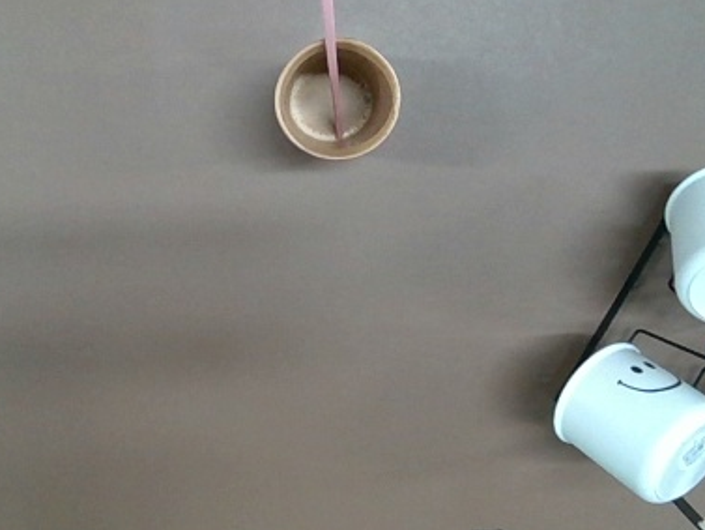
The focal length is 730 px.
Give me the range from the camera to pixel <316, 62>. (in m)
roughly 0.537 m
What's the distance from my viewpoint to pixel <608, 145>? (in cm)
roughly 61.7 cm
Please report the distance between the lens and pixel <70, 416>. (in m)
roughly 0.650 m
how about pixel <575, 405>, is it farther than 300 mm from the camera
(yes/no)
yes
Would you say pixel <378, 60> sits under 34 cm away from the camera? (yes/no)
no
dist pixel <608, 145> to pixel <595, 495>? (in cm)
roughly 32.4 cm
